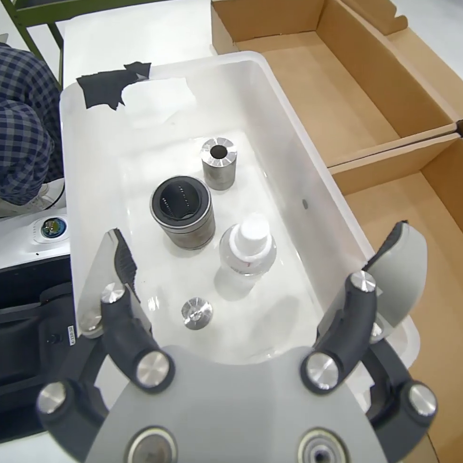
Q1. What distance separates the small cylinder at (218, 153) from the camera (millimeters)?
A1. The depth is 239 mm.

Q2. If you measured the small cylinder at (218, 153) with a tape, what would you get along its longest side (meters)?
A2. It's about 0.055 m long.

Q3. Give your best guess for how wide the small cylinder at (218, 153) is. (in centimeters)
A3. Approximately 3.4 cm.

